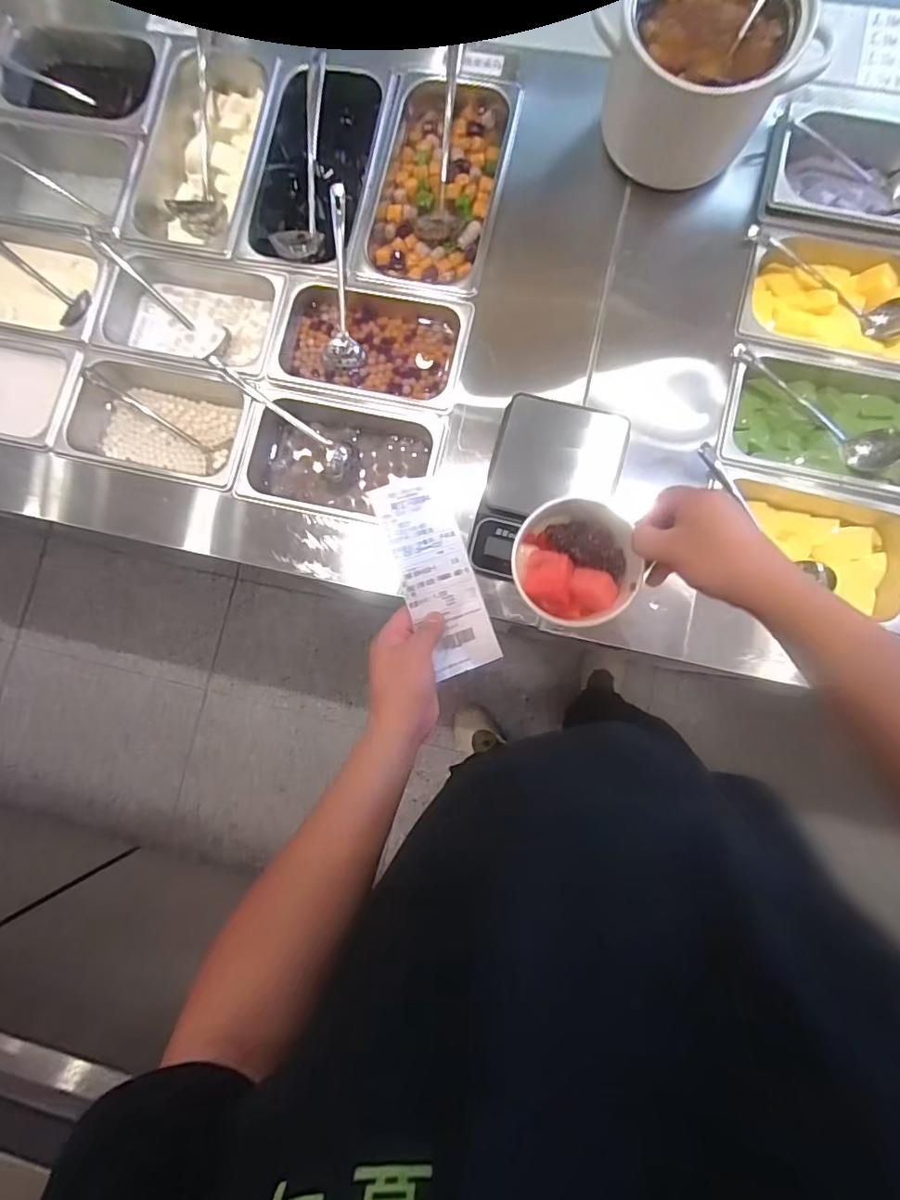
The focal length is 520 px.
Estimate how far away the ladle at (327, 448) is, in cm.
69.3
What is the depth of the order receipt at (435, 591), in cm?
51.0
